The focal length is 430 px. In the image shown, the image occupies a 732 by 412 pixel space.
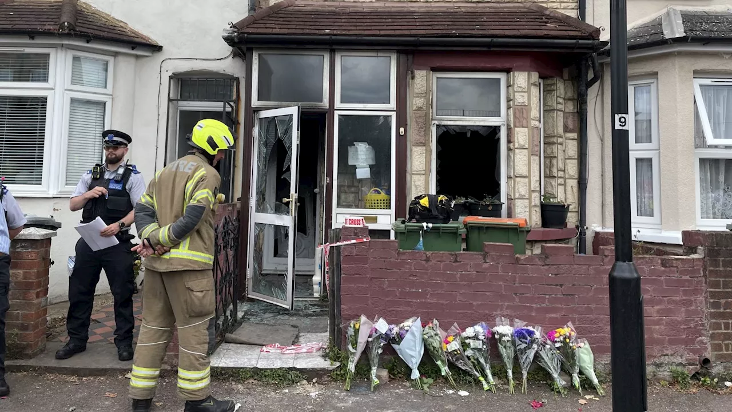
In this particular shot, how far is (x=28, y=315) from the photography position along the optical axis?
367 cm

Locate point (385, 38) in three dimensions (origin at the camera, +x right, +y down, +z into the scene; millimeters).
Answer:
(241, -2115, 5363)

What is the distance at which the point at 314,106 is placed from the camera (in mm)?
5613

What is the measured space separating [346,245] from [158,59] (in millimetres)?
4623

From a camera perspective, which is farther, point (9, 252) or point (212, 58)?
point (212, 58)

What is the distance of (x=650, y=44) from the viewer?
5375mm

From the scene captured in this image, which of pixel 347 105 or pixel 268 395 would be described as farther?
pixel 347 105

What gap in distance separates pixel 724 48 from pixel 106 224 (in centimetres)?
726

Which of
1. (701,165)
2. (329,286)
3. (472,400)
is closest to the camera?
(472,400)

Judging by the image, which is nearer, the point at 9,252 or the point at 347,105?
the point at 9,252

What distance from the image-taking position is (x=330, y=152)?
222 inches

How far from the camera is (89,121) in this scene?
598 centimetres

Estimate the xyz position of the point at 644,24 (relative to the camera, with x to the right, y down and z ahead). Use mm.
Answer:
(3784, -2461, 5789)

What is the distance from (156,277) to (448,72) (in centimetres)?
447

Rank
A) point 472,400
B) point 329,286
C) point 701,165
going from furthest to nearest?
point 701,165 > point 329,286 > point 472,400

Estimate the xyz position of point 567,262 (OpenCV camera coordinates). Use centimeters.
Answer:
(171, 48, 361)

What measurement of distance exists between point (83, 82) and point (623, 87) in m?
6.49

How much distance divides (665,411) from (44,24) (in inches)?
312

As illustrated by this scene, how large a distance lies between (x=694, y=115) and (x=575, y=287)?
3.60 meters

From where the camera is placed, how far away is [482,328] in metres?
3.52

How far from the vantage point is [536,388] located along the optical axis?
3.45 m

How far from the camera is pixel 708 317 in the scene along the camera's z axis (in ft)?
11.9

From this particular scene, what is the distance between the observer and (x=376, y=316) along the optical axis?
12.0 feet
